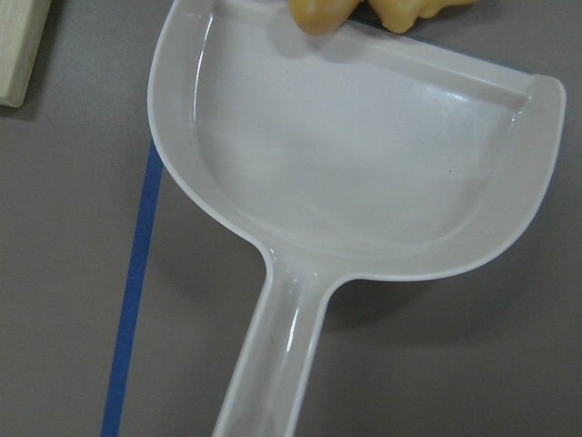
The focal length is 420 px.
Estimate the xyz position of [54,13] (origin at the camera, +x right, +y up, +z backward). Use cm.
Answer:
(-15.4, 13.5, -27.3)

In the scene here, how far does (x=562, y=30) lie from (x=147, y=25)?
0.273 metres

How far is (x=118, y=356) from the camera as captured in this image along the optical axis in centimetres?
24.9

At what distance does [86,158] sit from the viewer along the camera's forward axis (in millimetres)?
262

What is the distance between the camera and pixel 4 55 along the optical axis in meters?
0.255

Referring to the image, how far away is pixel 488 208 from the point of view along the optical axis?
0.846ft

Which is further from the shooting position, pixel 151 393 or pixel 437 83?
pixel 437 83

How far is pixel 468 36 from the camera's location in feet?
0.907

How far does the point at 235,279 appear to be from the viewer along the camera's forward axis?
25.6 centimetres

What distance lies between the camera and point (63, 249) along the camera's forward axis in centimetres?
25.6

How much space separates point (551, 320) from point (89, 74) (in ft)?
1.066

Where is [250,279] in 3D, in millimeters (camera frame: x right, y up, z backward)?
(-25, -35, -256)

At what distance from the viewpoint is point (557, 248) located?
0.261 meters

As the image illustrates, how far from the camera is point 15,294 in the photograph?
0.252 meters

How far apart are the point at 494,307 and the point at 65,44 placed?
31.5cm

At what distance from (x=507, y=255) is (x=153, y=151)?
0.228 m

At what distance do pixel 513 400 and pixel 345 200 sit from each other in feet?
0.506

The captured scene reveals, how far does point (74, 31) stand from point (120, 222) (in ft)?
0.423

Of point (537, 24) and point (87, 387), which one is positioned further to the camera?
point (537, 24)

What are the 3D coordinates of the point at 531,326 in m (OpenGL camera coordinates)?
(0.145, -0.064, -0.255)
